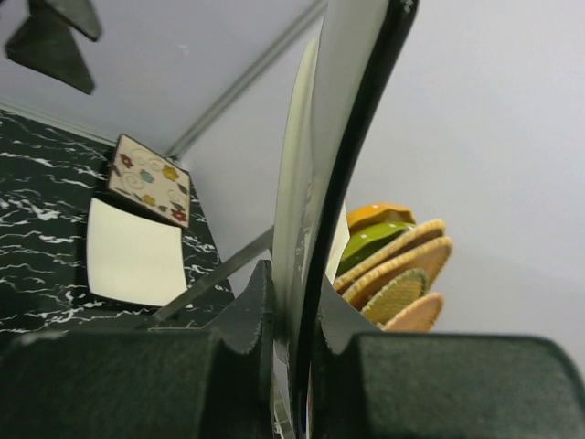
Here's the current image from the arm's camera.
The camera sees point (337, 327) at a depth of 3.1 in.
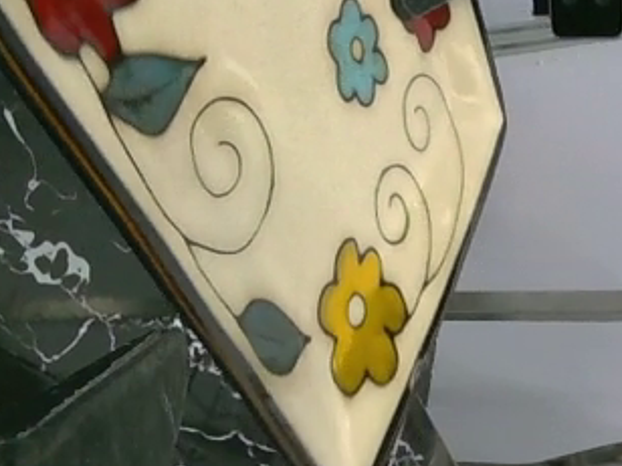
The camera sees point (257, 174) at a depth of 8.0 in.
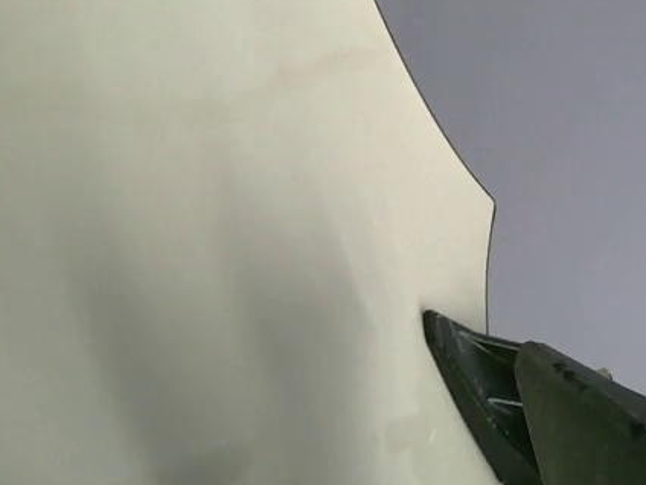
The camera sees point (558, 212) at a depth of 28.8 in.
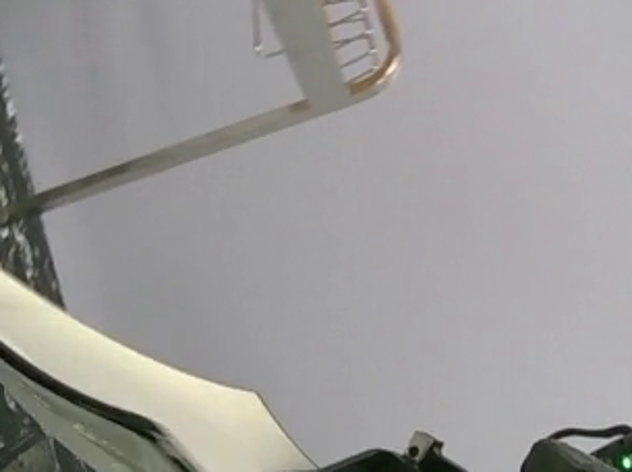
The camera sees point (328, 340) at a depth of 34.9 in.
